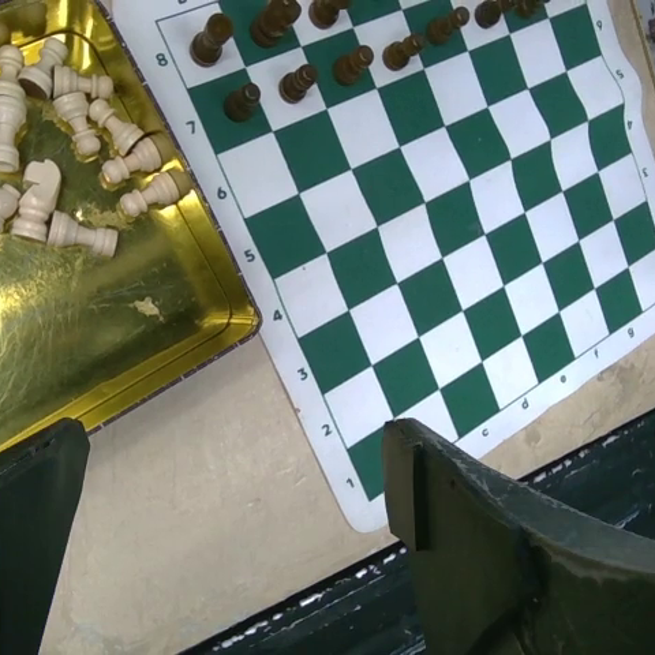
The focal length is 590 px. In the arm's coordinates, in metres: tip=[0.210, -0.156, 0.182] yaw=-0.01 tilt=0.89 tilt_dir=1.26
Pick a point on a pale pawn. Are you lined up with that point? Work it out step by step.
Pale pawn: at (73, 232)
Going straight down, the gripper lands at: (161, 392)
Gap right in the image ≈ -0.036 m
Gap up in the image ≈ 0.073 m
Image right, in the arm's axes = (cos(yaw), sin(yaw)) = (cos(-0.01), sin(-0.01)) = (1.000, -0.010)
Image up, in the arm's axes = (-sin(yaw), cos(yaw)) = (0.010, 1.000)
Move = gap right × image right + gap up × image up = -0.036 × (1.000, -0.010) + 0.073 × (0.010, 1.000) = (-0.035, 0.073) m
Goal = tip + move = (0.210, -0.156) + (-0.035, 0.073) = (0.175, -0.083) m
Distance to move = √((-0.035)² + 0.073²) = 0.081 m
Lined up (within 0.02 m)? 0.081 ≥ 0.02, so no
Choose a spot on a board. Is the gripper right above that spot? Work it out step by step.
Board: at (438, 201)
Going straight down, the gripper lands at: (161, 392)
Gap right in the image ≈ 0.178 m
Gap up in the image ≈ 0.109 m
Image right, in the arm's axes = (cos(yaw), sin(yaw)) = (cos(-0.01), sin(-0.01)) = (1.000, -0.010)
Image up, in the arm's axes = (-sin(yaw), cos(yaw)) = (0.010, 1.000)
Move = gap right × image right + gap up × image up = 0.178 × (1.000, -0.010) + 0.109 × (0.010, 1.000) = (0.179, 0.107) m
Goal = tip + move = (0.210, -0.156) + (0.179, 0.107) = (0.389, -0.049) m
Distance to move = √(0.179² + 0.107²) = 0.209 m
Lined up (within 0.02 m)? 0.209 ≥ 0.02, so no
